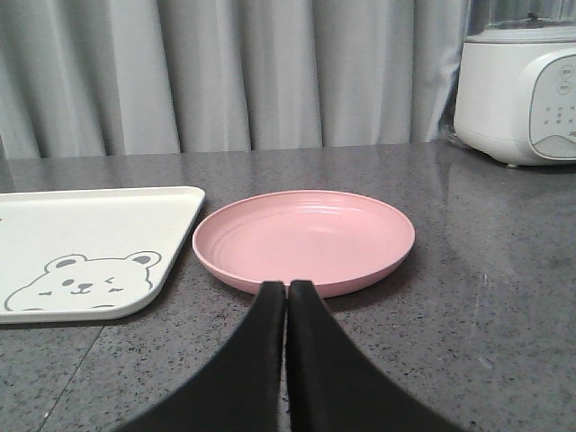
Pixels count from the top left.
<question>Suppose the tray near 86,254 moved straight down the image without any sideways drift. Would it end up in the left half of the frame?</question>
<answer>yes</answer>
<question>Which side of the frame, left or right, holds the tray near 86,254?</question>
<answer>left</answer>
